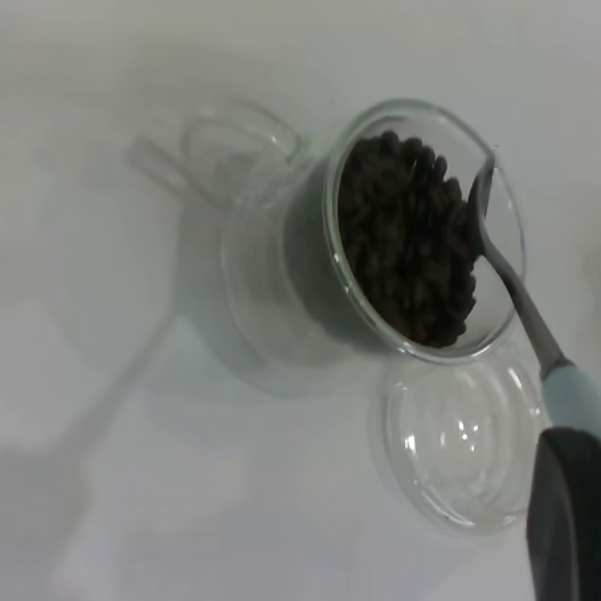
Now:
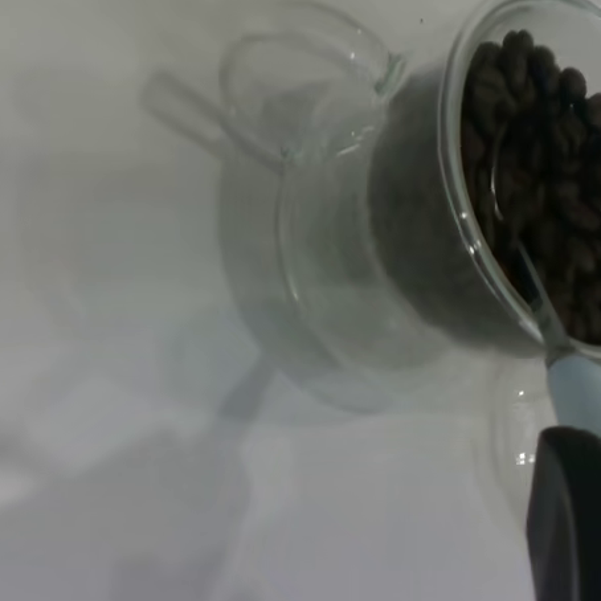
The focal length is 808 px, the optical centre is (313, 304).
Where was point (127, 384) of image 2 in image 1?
[106, 368]
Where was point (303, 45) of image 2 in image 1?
[248, 119]
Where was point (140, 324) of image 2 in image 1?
[117, 325]
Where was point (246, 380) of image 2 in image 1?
[195, 370]
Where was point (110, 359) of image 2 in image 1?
[94, 349]
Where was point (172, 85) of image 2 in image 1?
[146, 148]
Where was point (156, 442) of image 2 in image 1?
[126, 412]
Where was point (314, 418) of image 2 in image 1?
[245, 401]
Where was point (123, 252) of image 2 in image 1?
[106, 271]
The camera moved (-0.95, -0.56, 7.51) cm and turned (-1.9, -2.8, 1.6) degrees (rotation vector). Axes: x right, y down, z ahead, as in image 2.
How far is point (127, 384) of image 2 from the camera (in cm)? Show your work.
Same point in image 1: (106, 368)
Lens distortion: small
Without the rotation = (106, 368) rotated by (1.9, 2.8, -1.6) degrees = (149, 346)
Disparity in y = 346 - 384 = -38 px
Pixels from centre = 346 - 304 = 42 px
Depth = (focal length * move down - pixels from centre * move ahead) / disparity = (808 * (-0.56) - 42 * 7.51) / (-38) = (-452.48 - 315.42) / (-38) = -767.9 / (-38) = 20.2 cm
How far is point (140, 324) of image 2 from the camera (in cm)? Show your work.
Same point in image 1: (117, 325)
Lens distortion: small
Without the rotation = (117, 325) rotated by (1.9, 2.8, -1.6) degrees = (159, 303)
Disparity in y = 303 - 324 = -21 px
Pixels from centre = 303 - 304 = -1 px
Depth = (focal length * move down - pixels from centre * move ahead) / disparity = (808 * (-0.56) - (-1) * 7.51) / (-21) = (-452.48 - (-7.51)) / (-21) = -444.97 / (-21) = 21.2 cm
